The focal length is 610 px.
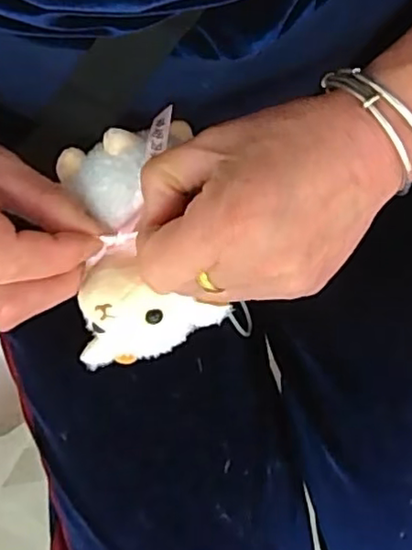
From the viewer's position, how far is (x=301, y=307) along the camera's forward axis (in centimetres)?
35.8

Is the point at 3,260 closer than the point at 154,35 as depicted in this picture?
Yes

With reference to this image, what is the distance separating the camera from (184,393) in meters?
0.321

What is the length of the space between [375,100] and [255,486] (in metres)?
0.196

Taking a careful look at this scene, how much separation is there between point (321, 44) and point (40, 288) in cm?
19.2

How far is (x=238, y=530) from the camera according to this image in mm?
304

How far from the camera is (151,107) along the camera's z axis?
12.50 inches

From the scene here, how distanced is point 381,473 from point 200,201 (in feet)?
0.527

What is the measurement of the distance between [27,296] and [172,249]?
2.67 inches

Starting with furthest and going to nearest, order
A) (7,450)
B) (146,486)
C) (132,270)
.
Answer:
(7,450)
(146,486)
(132,270)

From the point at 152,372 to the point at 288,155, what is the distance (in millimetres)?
138

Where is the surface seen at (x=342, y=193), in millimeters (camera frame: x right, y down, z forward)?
(58, -35, 251)

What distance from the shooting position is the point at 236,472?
1.035 feet

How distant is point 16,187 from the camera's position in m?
0.279

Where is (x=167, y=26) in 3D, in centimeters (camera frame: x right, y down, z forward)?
(-1.9, -12.0, 28.7)

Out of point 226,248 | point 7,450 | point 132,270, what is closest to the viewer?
point 226,248

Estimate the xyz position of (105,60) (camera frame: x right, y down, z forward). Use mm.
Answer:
(-49, -106, 299)

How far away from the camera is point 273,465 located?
332mm

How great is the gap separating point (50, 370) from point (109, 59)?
160mm

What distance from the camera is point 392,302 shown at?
307 mm

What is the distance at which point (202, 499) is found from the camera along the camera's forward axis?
306 mm

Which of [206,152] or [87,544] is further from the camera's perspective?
[87,544]

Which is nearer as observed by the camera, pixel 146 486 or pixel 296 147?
pixel 296 147
